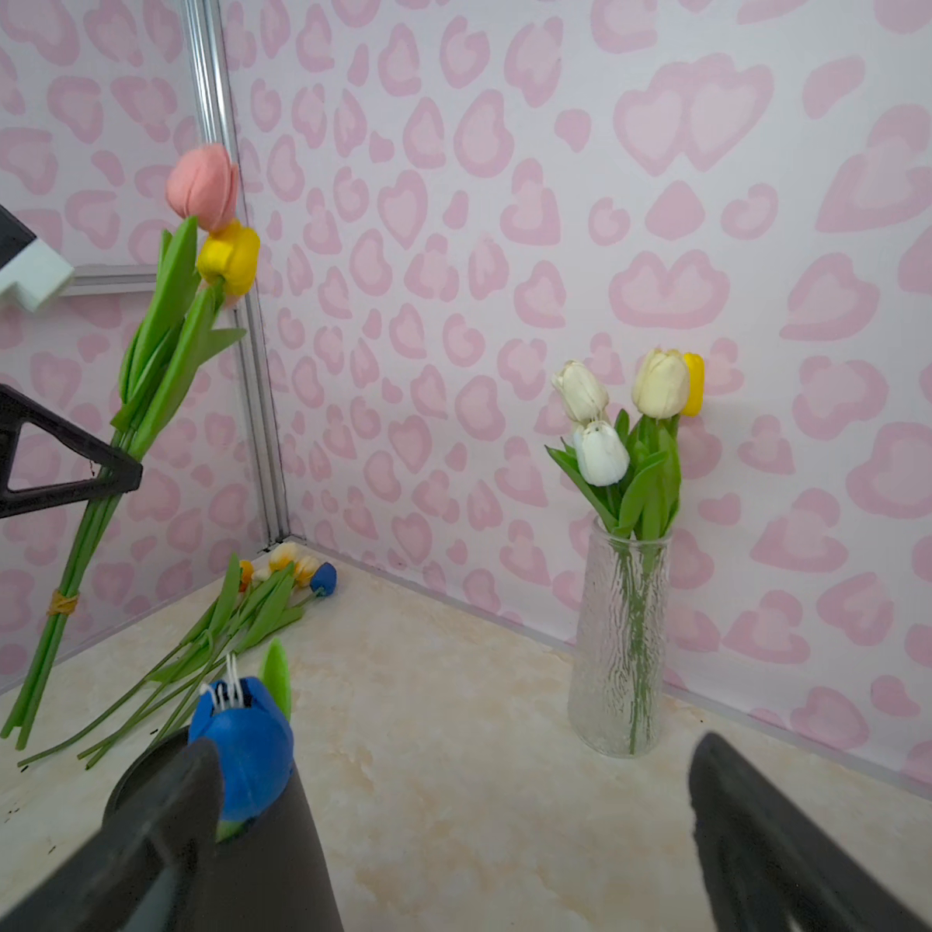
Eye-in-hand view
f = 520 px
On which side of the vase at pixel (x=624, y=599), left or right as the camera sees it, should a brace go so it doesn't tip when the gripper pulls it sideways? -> Left.
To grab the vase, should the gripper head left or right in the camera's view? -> Right.
